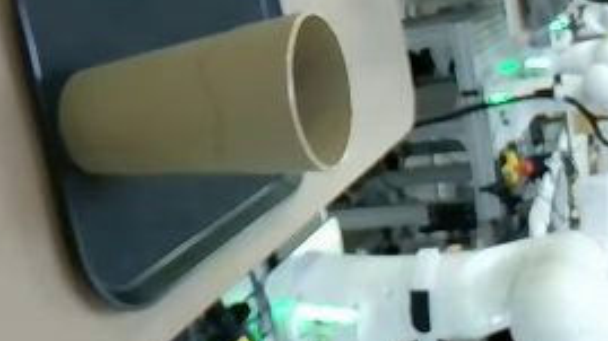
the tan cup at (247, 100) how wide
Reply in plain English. My estimate is 2.7 in.
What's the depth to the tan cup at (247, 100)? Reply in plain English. The depth is 16.0 in.
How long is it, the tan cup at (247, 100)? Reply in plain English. Maybe 6.7 in.
